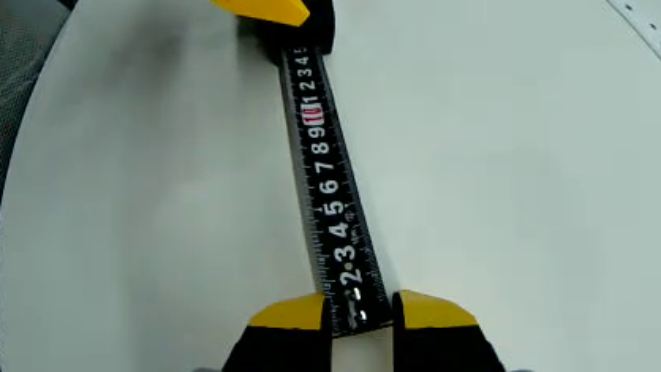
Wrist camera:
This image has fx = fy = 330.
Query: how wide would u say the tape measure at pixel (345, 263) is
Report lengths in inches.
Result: 0.9in
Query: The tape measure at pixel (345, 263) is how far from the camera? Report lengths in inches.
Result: 4.6in
